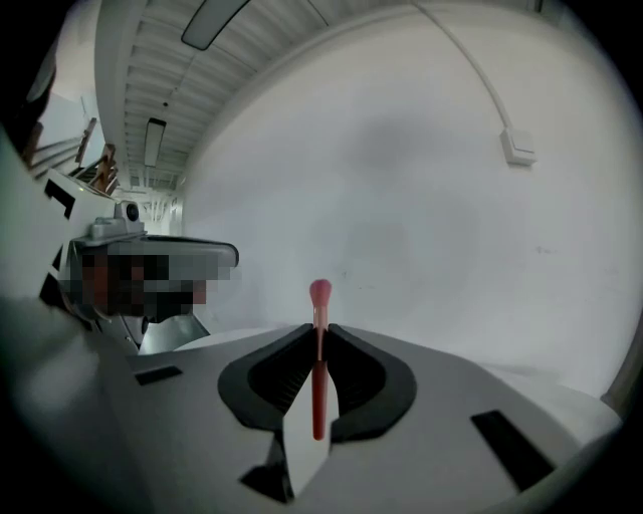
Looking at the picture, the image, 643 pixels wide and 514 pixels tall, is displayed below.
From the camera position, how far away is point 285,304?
618 millimetres

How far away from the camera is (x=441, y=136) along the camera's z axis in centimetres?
28.1

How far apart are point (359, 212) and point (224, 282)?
38.86 inches

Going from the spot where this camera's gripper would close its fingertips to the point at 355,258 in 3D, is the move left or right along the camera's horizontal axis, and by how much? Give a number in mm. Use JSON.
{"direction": "right", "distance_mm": 101}

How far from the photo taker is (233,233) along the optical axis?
0.82 metres

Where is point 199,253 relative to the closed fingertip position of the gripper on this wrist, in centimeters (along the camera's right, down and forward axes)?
(-8.3, -5.2, -1.4)

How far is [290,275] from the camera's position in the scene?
1.933 feet

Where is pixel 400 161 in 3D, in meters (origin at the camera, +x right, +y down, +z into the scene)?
(0.207, -0.247, 0.351)

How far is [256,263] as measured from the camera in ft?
2.31

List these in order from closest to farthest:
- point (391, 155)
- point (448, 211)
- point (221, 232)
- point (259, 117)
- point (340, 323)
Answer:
point (448, 211) < point (391, 155) < point (340, 323) < point (259, 117) < point (221, 232)

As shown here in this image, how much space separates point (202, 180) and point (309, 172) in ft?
4.38

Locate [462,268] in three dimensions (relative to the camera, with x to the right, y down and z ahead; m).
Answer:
(0.339, 0.039, 0.295)

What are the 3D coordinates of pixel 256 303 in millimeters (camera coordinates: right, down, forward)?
(-347, 267, 736)

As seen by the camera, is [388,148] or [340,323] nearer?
[388,148]

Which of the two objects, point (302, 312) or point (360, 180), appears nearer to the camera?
point (360, 180)

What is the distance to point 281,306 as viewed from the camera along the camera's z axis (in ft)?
2.08

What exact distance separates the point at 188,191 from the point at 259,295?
1855 mm

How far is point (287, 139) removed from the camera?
551 mm

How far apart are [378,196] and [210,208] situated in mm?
1227

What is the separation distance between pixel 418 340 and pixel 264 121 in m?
1.14

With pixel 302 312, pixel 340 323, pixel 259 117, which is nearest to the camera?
pixel 340 323

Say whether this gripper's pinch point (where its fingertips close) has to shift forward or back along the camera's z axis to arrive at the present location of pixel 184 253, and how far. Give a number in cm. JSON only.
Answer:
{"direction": "back", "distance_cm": 2.3}

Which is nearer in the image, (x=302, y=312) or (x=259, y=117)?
(x=302, y=312)

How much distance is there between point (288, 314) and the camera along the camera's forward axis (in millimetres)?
615

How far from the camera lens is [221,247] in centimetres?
10.9

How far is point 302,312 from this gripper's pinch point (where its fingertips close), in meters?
0.51

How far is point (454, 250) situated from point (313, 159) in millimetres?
517
